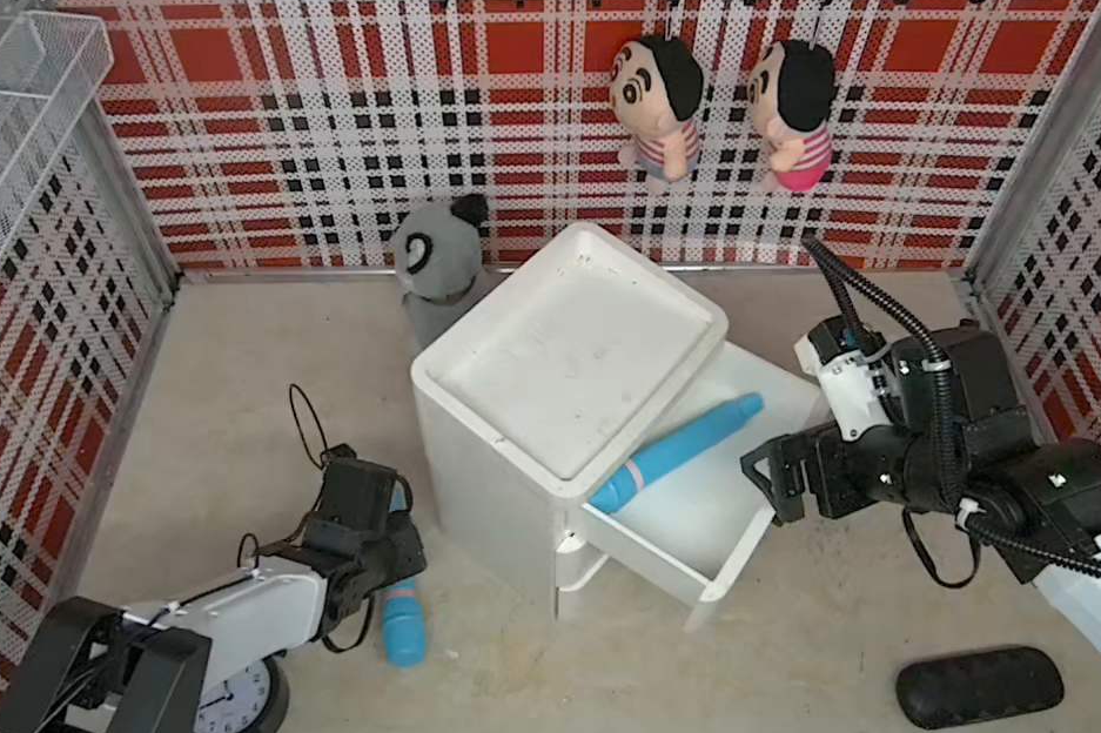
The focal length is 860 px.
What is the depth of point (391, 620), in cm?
87.2
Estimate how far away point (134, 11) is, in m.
0.964
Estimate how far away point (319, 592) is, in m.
0.645
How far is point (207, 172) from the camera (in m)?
1.143
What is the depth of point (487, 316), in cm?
82.8
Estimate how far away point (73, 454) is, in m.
1.047
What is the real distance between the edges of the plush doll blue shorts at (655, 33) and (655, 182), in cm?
16.4
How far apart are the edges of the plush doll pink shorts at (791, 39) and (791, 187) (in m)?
0.163
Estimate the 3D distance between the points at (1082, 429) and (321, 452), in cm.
91.1
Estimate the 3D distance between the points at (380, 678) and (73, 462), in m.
0.483
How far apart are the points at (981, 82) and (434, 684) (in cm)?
94.9
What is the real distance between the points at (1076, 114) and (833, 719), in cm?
76.3
